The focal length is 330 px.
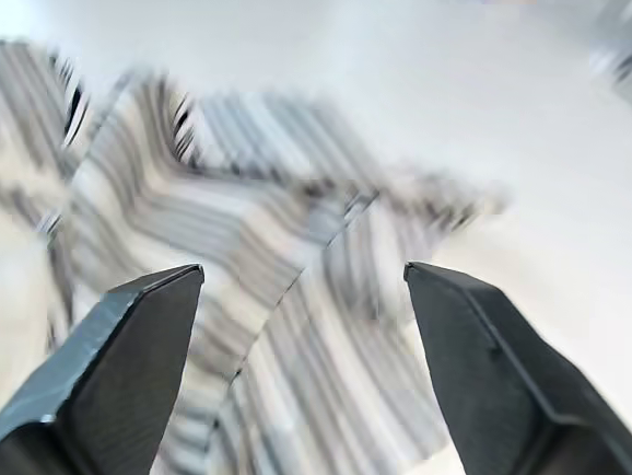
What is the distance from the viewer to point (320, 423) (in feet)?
0.506

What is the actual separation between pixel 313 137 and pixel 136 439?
0.833 ft

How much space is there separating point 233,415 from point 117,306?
0.360 ft

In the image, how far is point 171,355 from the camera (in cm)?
8.0

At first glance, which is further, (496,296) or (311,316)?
(311,316)

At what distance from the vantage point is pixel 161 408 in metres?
0.075

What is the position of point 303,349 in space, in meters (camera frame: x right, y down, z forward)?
(-0.007, 0.060, 0.175)

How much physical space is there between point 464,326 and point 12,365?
19.3 centimetres

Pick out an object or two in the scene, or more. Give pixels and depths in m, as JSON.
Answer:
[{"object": "shirt", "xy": [233, 220], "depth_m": 0.216}]

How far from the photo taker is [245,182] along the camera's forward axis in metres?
0.240

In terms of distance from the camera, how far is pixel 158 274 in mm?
89

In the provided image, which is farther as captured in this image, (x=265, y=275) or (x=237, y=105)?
(x=237, y=105)

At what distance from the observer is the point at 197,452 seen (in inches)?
5.55

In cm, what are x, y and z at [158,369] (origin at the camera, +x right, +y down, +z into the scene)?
(-3.6, 3.0, 7.3)

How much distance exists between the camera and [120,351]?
60 mm

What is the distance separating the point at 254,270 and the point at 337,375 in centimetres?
7.7

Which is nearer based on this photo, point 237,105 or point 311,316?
point 311,316

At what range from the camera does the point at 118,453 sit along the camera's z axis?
59 mm
